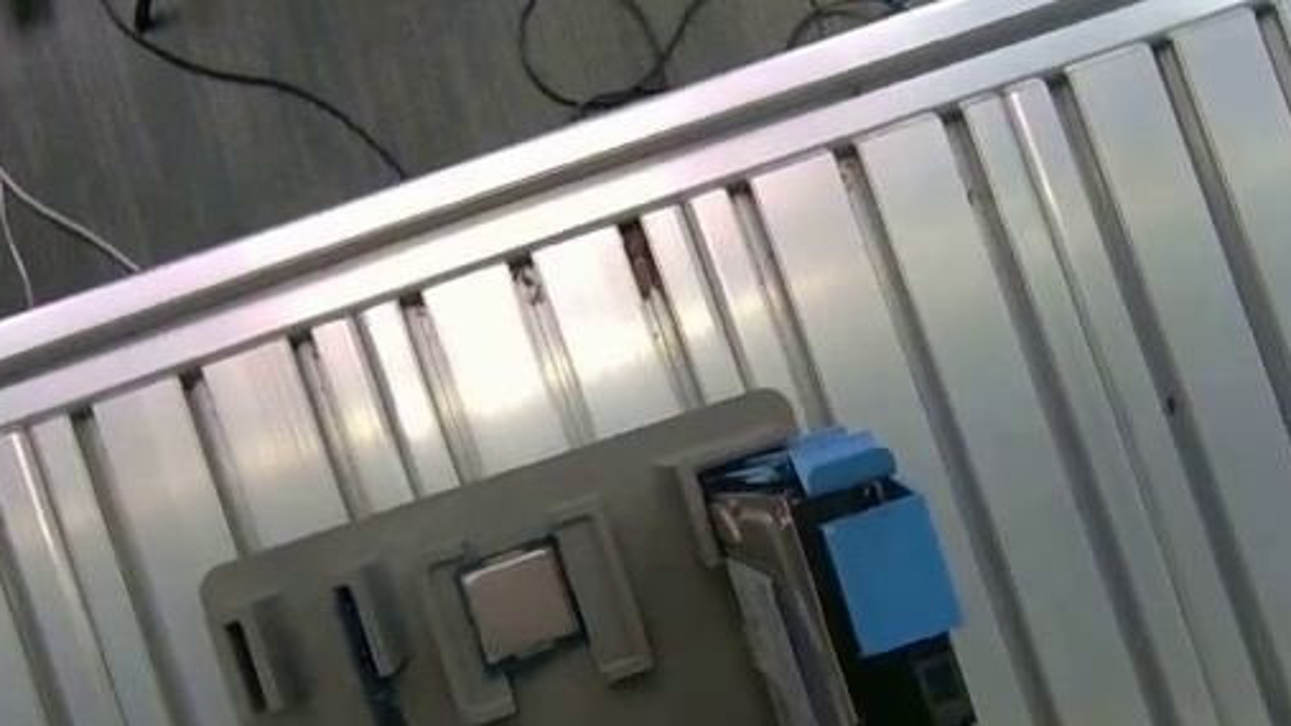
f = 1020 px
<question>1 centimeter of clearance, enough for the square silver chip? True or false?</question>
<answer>False.</answer>
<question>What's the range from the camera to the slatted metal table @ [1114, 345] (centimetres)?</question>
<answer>35.3</answer>
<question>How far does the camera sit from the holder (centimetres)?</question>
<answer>33.7</answer>
